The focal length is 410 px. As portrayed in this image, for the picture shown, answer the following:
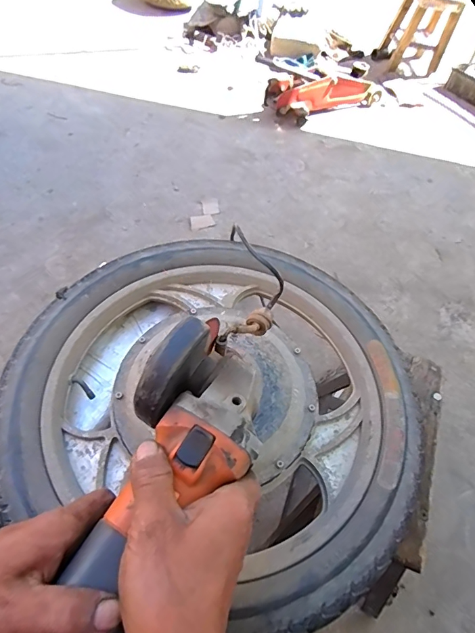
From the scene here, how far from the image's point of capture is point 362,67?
1300mm

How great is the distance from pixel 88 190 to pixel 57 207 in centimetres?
9.6

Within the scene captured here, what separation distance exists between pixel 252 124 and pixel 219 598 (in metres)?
1.298

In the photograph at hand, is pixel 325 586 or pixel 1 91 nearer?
pixel 325 586

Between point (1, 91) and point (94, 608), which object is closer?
point (94, 608)

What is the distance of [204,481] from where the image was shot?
0.279 meters

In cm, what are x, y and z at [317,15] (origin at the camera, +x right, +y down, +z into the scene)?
(30.5, -114.8, 157.8)

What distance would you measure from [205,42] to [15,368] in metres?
1.513

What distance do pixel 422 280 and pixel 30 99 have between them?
4.088 ft

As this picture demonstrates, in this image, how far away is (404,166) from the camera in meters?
1.187

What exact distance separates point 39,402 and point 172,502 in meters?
0.229

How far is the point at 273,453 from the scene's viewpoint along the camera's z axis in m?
0.410

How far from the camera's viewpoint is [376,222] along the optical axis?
41.61 inches

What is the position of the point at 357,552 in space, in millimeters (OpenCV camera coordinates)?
(108, 212, 367)

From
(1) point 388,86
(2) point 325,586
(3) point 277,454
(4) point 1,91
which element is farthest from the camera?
(1) point 388,86

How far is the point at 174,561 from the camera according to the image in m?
0.223

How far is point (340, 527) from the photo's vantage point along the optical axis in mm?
384

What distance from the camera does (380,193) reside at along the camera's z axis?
111.4 centimetres

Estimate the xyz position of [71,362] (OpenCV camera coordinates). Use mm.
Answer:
(-184, 51, 458)

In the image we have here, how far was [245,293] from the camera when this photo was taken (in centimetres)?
54.5

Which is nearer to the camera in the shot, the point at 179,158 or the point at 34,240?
the point at 34,240

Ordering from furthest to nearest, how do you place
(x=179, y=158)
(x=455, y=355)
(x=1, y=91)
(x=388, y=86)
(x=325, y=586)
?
(x=388, y=86), (x=1, y=91), (x=179, y=158), (x=455, y=355), (x=325, y=586)

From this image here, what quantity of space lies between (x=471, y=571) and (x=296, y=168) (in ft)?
3.235
